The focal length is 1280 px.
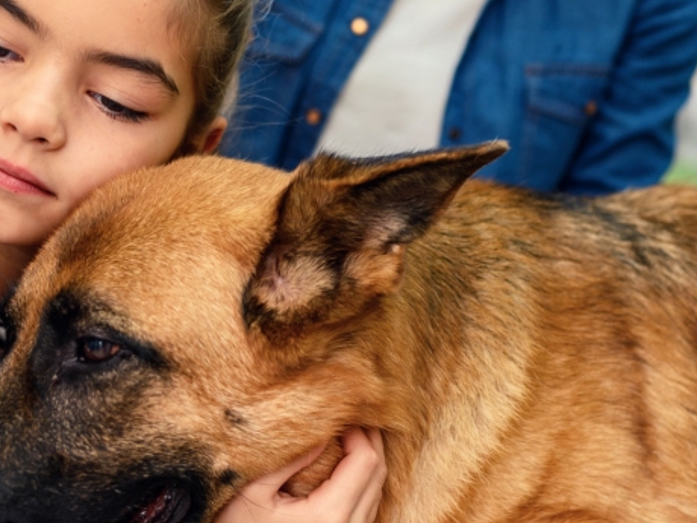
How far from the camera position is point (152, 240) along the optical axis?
2.00 m

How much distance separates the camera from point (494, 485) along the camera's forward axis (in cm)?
221

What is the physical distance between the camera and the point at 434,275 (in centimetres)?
225

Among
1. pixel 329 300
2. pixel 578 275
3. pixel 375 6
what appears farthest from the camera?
pixel 375 6

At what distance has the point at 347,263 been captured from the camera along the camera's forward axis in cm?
198

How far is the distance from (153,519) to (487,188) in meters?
0.96

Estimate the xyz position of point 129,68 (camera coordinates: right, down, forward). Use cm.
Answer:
(-38, -33, 221)

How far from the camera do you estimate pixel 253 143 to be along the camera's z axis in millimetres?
3382

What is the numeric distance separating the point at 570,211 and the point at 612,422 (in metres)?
0.47

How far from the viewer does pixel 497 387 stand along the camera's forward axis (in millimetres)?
2220

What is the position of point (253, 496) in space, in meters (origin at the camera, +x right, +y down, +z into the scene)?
(-0.15, 0.38, 2.08)

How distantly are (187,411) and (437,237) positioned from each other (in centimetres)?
61

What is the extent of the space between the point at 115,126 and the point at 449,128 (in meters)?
1.27

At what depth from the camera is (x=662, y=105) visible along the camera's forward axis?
3441mm

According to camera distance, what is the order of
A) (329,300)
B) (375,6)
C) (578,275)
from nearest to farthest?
1. (329,300)
2. (578,275)
3. (375,6)

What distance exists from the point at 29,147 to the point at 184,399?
1.78ft

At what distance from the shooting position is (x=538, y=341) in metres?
2.27

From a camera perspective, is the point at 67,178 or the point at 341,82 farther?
the point at 341,82

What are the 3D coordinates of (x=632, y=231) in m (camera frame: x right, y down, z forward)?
(0.55, -0.06, 2.48)

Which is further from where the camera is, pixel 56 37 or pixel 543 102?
pixel 543 102

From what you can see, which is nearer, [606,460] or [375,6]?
[606,460]

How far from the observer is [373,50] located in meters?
3.30

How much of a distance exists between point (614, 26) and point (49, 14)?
1.67m
